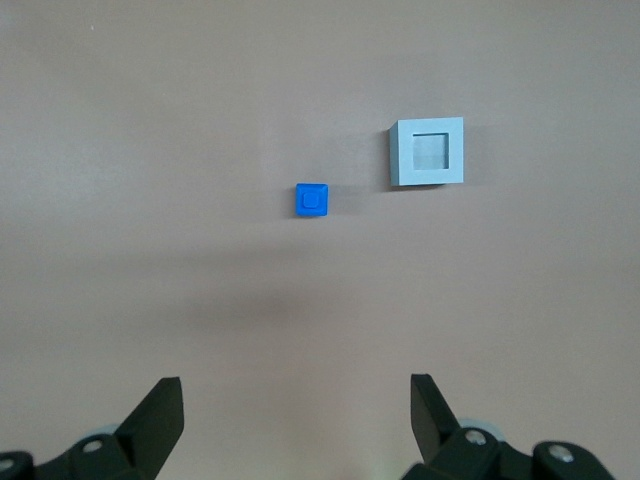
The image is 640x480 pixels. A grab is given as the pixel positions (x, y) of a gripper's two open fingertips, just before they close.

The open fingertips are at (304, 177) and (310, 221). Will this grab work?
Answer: Yes

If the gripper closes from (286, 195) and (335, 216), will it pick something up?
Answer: Yes

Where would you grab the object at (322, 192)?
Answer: [[291, 199], [334, 199]]

